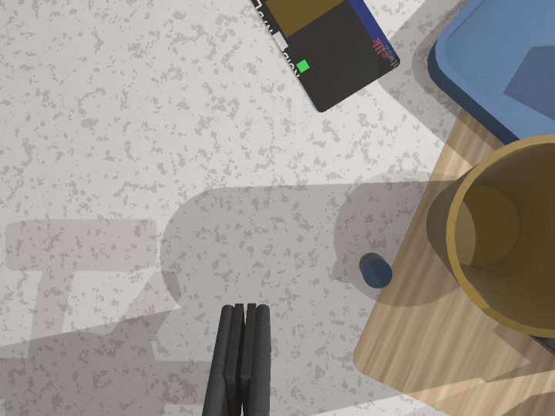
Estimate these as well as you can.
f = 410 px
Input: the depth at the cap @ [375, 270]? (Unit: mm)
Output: 206 millimetres
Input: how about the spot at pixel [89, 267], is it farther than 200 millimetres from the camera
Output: yes
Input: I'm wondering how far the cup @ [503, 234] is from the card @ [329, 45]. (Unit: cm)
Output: 14.3 centimetres
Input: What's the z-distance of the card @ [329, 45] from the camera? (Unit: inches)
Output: 9.4 inches
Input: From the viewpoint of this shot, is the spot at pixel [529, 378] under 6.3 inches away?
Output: no
